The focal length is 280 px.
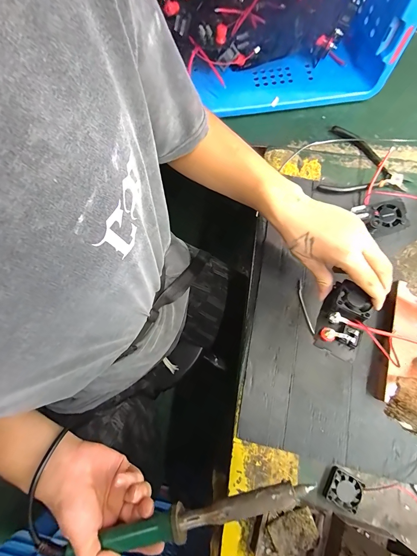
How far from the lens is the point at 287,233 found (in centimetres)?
33.2

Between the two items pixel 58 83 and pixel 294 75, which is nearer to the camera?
pixel 58 83

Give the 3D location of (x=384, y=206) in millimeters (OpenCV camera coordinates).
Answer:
(270, -110, 429)

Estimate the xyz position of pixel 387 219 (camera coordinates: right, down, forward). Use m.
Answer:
(0.271, -0.088, 0.424)

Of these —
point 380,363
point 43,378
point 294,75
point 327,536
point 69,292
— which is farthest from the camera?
point 294,75

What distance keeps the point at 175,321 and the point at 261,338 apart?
0.158m

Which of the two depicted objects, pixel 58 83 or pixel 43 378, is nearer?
pixel 58 83

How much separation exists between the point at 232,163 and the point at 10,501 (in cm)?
139.8

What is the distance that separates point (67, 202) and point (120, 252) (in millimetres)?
67

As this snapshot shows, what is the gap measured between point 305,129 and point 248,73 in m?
0.144

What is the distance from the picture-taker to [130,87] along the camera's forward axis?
0.680 ft

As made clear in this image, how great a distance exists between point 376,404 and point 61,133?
46.9 cm

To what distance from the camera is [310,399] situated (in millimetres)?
388

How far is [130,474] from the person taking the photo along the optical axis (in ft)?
1.006

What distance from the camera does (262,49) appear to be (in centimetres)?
46.4

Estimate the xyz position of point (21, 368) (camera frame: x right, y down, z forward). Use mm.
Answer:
(-155, 75, 232)

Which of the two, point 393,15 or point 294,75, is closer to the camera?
point 393,15

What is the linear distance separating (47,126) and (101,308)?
0.169 meters

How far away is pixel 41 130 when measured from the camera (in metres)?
0.151

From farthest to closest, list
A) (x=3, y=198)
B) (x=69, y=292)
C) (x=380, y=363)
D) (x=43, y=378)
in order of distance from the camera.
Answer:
(x=380, y=363)
(x=43, y=378)
(x=69, y=292)
(x=3, y=198)

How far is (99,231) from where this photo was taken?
20.4cm

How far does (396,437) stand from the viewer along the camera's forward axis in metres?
0.378

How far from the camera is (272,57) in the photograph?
46.3cm
